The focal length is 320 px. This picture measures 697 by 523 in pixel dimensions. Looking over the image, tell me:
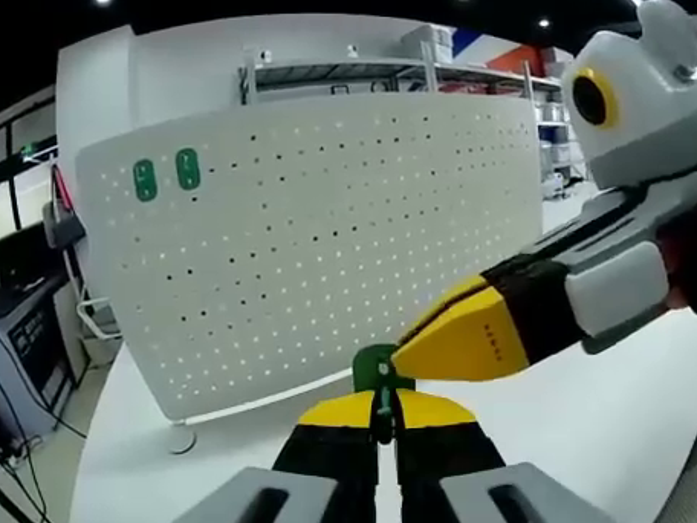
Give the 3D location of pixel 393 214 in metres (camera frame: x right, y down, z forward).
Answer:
(0.059, -0.061, 0.418)

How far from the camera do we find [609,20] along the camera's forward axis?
241.9 cm

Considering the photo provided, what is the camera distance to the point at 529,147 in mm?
496

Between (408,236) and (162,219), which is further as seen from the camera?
(408,236)

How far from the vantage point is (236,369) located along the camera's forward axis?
1.259ft

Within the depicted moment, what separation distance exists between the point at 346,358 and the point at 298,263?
6.11 inches

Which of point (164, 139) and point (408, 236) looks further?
point (408, 236)

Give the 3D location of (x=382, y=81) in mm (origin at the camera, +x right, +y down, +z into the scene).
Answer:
(310, -1768, 2828)

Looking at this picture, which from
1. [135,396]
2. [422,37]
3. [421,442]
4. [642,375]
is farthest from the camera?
[422,37]

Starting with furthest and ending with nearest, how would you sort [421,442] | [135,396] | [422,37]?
[422,37] > [135,396] > [421,442]

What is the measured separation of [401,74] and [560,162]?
2.496 meters

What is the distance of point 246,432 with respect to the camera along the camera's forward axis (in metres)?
0.358

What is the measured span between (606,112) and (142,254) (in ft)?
1.326

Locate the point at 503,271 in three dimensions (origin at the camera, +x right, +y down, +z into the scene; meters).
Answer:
(0.060, 0.005, 0.115)

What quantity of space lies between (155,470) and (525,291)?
43.9cm

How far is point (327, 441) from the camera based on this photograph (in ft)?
0.243

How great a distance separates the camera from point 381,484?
262 millimetres

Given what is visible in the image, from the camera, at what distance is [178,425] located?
1.203ft

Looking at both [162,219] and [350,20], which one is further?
[350,20]

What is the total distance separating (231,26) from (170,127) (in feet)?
9.240

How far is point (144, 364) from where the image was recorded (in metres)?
0.334

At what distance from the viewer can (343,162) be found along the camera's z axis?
37.6 cm

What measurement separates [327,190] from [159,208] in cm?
19.8
